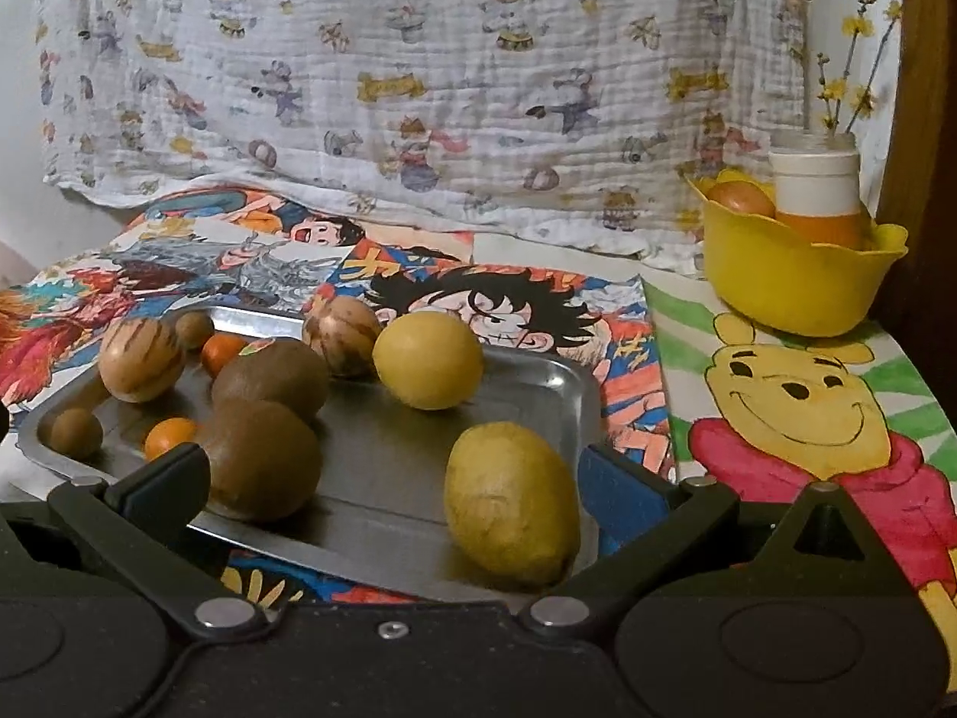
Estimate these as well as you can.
Pulling the yellow container located at column 792, row 285 to centre it in the picture: is the trailing edge its right or left side?
1) left 2) right
Answer: 2
Poking the yellow container located at column 792, row 285 so it moves away from the image's vertical centre line: right or left side?
1) left 2) right
Answer: 1
